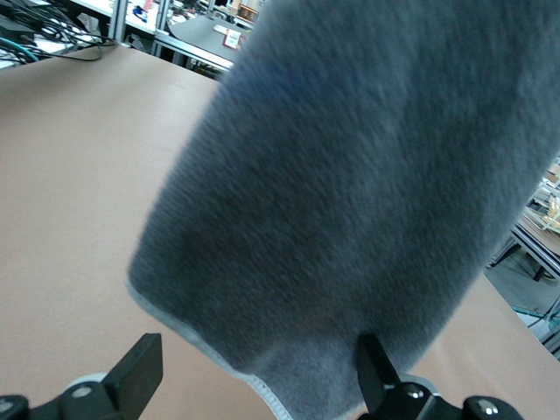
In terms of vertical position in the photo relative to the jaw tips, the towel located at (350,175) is further up.
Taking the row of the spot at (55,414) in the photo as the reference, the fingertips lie above it.
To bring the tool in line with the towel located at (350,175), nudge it right.
